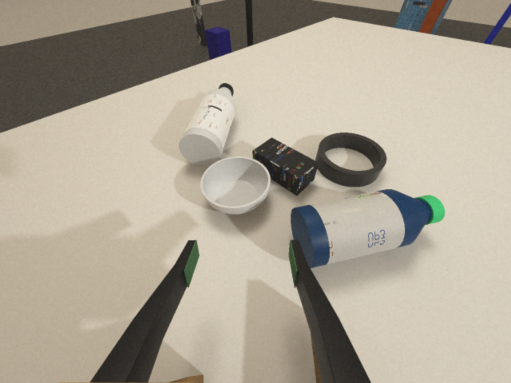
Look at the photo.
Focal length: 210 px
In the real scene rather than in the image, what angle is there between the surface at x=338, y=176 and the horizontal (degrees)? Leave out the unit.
90
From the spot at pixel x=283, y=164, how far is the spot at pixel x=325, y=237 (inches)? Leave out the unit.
5
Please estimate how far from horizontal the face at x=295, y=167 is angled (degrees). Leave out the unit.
0
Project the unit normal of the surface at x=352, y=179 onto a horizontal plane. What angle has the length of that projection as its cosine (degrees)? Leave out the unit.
0
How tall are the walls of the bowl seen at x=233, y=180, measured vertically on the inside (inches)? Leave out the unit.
1
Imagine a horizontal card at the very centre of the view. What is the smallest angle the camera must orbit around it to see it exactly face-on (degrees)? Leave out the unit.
40
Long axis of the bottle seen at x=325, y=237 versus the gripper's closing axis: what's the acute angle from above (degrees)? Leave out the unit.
13
